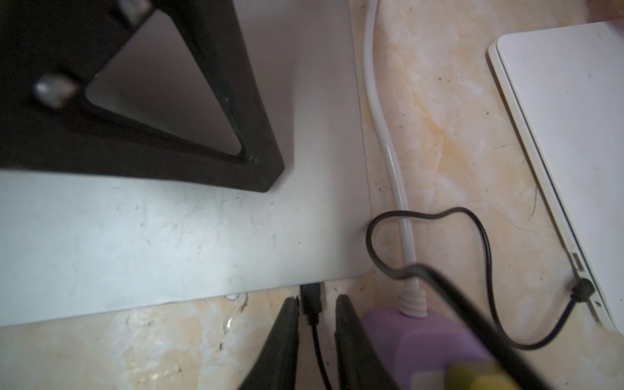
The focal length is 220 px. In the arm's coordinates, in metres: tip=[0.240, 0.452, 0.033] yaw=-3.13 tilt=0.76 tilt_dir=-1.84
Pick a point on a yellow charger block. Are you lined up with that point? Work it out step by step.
Yellow charger block: at (469, 375)
Where the gripper would land, going straight down: (310, 311)
Offset right in the picture ≈ 0.055 m
Offset up in the picture ≈ -0.018 m
Picture right, in the arm's axes = (cos(yaw), sin(yaw)) = (cos(-3.13), sin(-3.13)) = (-1.000, -0.012)
Picture up, in the arm's axes = (-sin(yaw), cos(yaw)) = (0.012, -1.000)
Move = offset right × picture right + offset up × picture up = 0.055 × (-1.000, -0.012) + (-0.018) × (0.012, -1.000) = (-0.055, 0.017) m
Goal = tip + move = (0.240, 0.452) + (-0.055, 0.017) = (0.185, 0.469) m
Length of the move = √((-0.055)² + 0.017²) = 0.058 m
Lined up (within 0.02 m)? 0.058 ≥ 0.02, so no
